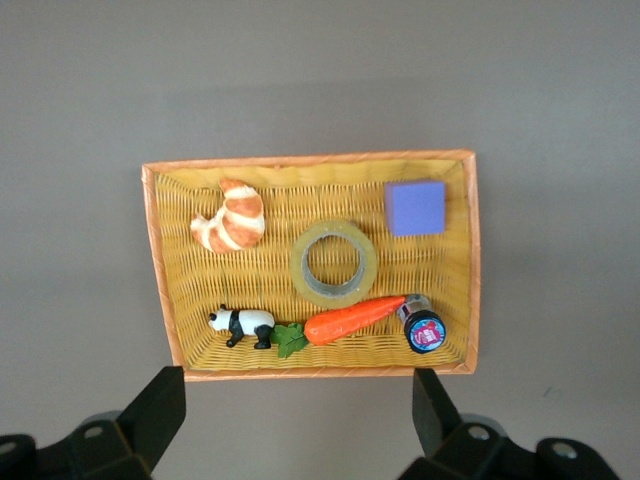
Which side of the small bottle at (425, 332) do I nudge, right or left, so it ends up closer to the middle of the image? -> right
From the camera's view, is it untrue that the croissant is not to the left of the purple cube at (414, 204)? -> yes
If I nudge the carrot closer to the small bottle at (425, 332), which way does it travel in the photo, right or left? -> right
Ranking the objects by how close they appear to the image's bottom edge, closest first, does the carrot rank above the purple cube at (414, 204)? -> yes
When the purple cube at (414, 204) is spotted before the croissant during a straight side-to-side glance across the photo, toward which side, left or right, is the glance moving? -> left
